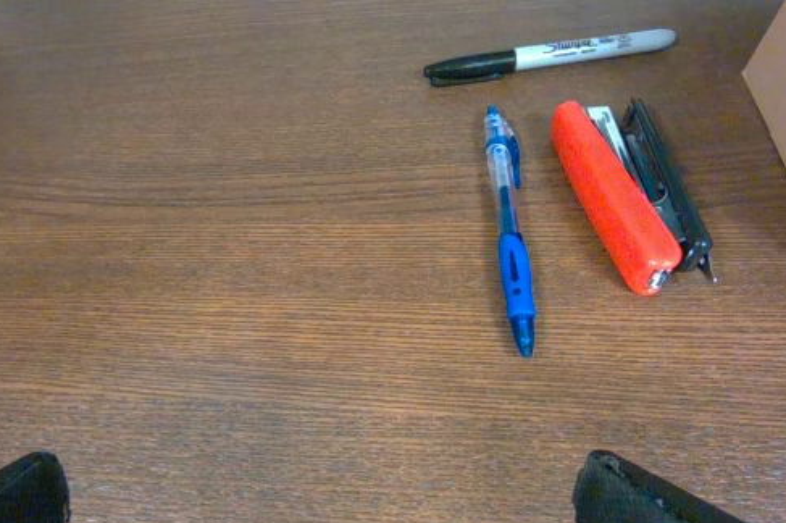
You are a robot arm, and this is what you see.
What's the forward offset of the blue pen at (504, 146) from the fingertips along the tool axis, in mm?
Around 194 mm to go.
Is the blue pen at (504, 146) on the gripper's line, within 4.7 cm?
No.
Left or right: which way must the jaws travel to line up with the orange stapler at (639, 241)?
Going by the photo, right.
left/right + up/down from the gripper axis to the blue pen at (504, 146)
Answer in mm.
It's 88 mm right and 23 mm up in the gripper's frame.
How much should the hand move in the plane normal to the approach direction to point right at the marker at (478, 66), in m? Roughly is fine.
The sideways and vertical offset from the gripper's axis to the marker at (478, 66) is 0.09 m right and 0.06 m up.
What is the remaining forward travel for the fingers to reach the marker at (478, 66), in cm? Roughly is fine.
Around 25 cm forward.
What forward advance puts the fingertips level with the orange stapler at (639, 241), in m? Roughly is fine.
0.12 m from the fingertips.
